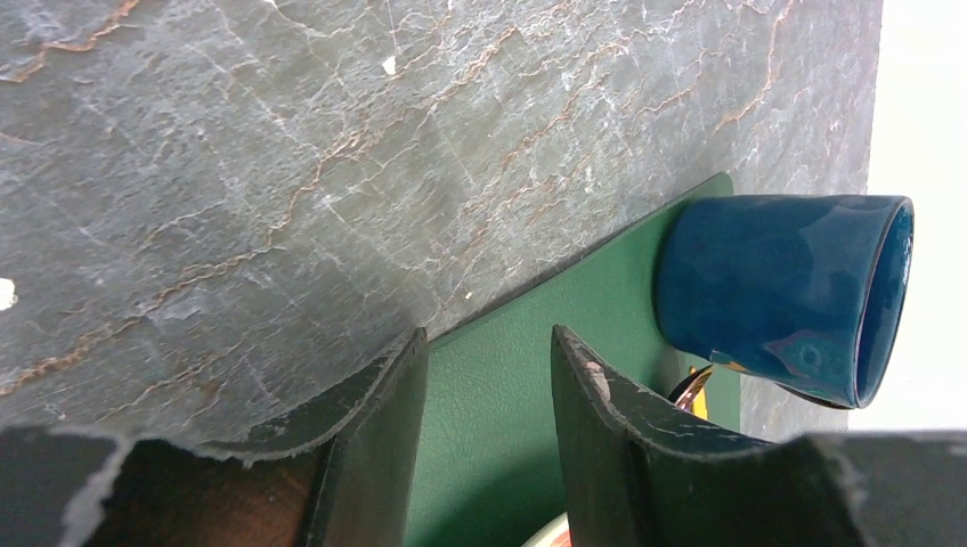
### How far does the mug at pixel column 783, row 267 lie from the point of view of this shot (inches)?
The depth is 7.7 in.

### how wide the mug at pixel column 783, row 267 is (inches)?
Maybe 4.4 in.

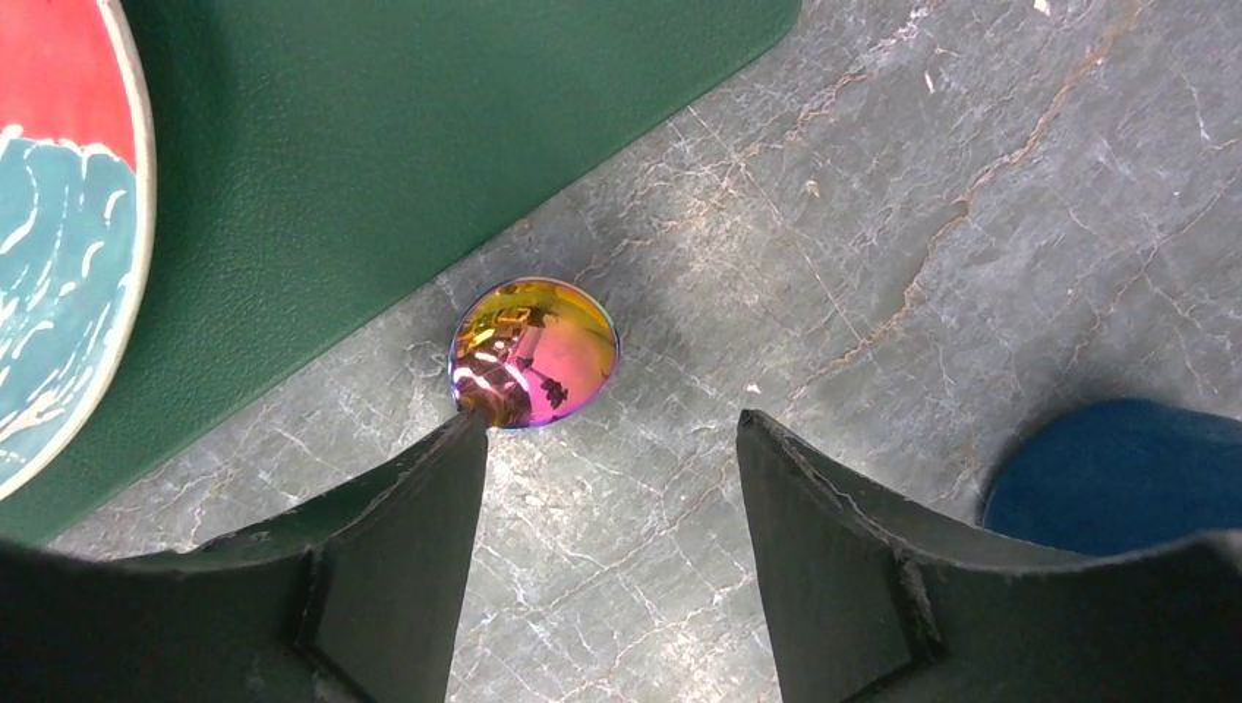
### How far does the iridescent spoon lie from the point of view of this shot (inches)?
The depth is 5.8 in.

### how wide the iridescent spoon is (inches)?
Maybe 1.5 in.

